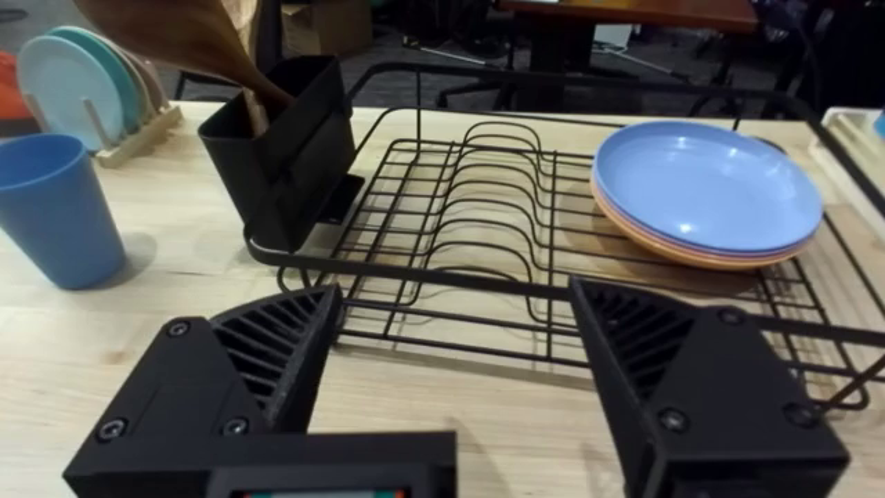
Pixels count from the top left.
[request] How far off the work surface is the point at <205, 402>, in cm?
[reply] 20.5 centimeters.
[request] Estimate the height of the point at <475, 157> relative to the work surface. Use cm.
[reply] 0.0 centimeters.
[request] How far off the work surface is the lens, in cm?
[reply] 28.8 centimeters.
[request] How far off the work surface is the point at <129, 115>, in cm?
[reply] 4.8 centimeters.
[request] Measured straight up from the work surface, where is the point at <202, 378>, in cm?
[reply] 20.3 centimeters.
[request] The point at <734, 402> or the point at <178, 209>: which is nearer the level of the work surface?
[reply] The point at <178, 209>.
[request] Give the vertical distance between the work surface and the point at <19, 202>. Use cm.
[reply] 9.2 centimeters.
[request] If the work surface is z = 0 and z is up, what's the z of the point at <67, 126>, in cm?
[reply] 3.5 centimeters.
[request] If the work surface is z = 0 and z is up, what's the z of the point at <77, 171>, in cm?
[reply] 9.7 centimeters.
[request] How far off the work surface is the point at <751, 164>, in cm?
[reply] 4.7 centimeters.
